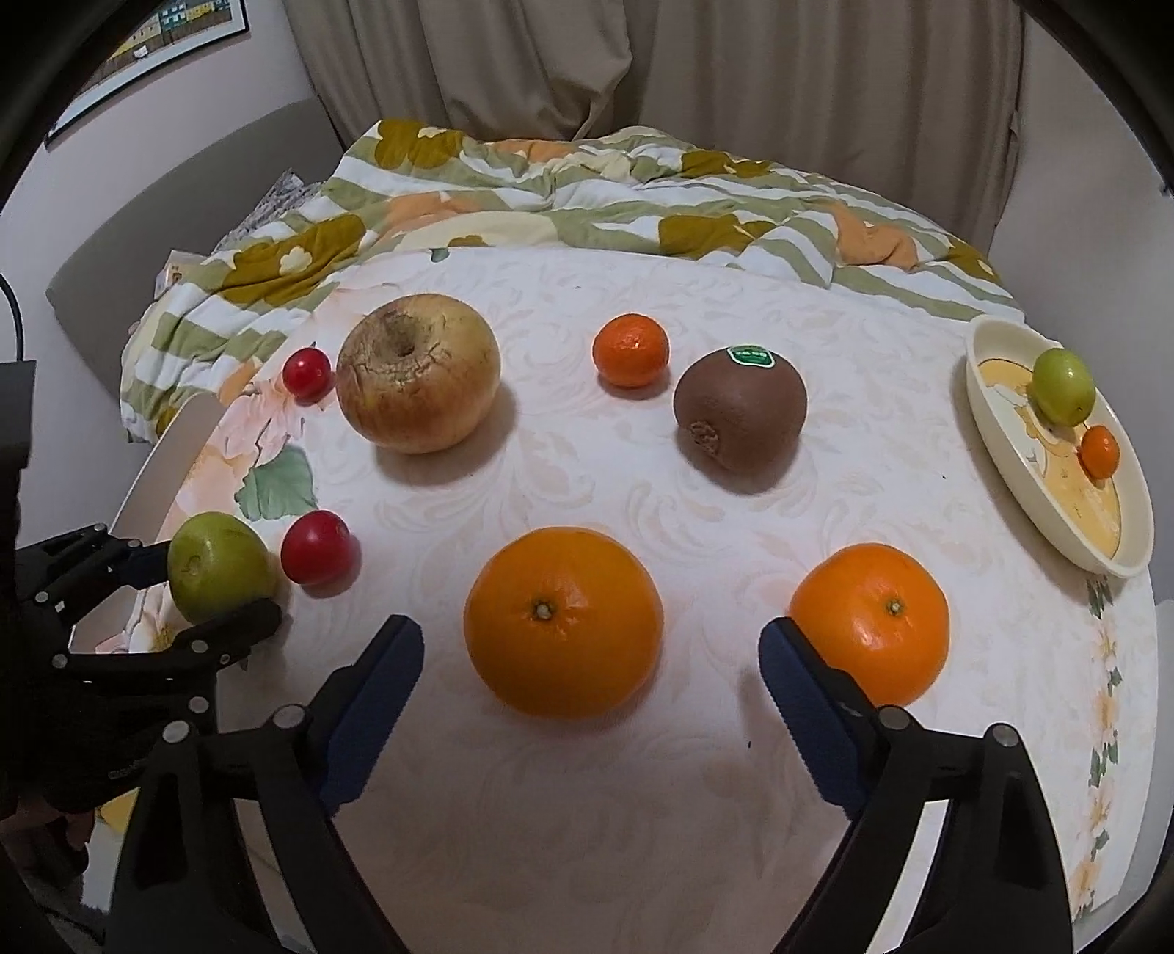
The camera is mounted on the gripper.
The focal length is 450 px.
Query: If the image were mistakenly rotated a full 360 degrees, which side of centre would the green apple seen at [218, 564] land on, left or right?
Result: Left.
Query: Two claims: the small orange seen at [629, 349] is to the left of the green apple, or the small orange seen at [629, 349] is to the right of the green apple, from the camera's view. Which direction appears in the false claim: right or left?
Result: Left.
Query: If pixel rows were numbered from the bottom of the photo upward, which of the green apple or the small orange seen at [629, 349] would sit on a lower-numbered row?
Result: The green apple.
